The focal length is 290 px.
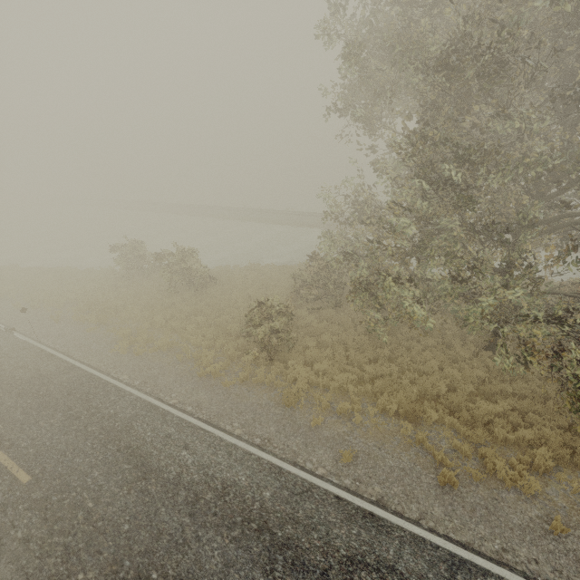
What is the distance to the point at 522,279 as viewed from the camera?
28.3 ft

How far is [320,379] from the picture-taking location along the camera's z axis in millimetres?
11164

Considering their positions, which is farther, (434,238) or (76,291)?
(76,291)

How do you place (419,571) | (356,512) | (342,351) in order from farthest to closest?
1. (342,351)
2. (356,512)
3. (419,571)

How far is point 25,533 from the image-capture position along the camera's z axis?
22.8 ft

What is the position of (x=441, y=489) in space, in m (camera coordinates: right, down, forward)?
(4.06, 5.35, 7.77)

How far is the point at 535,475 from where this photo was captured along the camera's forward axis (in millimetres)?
8023

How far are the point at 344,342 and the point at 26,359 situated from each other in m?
14.7

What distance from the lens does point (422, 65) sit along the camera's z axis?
25.3 feet

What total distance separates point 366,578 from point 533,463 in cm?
597

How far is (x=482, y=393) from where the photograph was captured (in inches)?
431

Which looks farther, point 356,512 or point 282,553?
point 356,512

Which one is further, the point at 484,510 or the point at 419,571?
the point at 484,510

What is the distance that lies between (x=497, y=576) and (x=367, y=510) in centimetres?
270

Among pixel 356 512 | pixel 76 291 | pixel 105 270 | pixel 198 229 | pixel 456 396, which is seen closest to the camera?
pixel 356 512

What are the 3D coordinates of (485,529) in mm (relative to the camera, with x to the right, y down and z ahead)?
(4664, 5725, 6926)

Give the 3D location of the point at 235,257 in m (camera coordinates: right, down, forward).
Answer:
(-5.07, -2.97, 26.81)

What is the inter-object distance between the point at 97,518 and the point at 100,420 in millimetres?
3451

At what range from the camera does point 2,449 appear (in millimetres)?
9023

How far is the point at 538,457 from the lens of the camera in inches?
320

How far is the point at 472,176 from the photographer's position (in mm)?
8266
